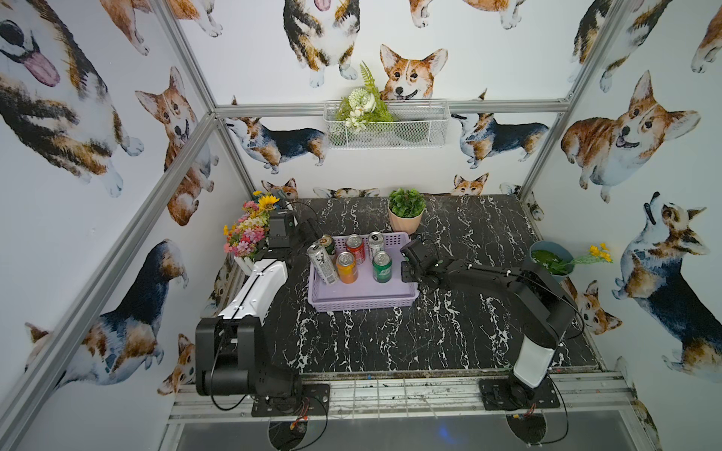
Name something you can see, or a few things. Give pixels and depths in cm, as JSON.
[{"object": "yellow artificial flower stem", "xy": [597, 253], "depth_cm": 82.5}, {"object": "green plant in pink pot", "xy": [406, 207], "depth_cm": 101.9}, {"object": "white flower fern bouquet", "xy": [364, 105], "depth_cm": 78.9}, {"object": "blue pot with moss", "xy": [566, 258], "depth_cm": 91.5}]
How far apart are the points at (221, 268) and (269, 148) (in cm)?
47.6
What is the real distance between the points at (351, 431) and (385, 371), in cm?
16.5
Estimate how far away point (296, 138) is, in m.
1.044
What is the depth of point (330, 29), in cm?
79.0
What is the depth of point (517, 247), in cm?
107.9
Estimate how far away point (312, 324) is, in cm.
89.4
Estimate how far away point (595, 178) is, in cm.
88.2
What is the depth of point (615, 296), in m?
0.812
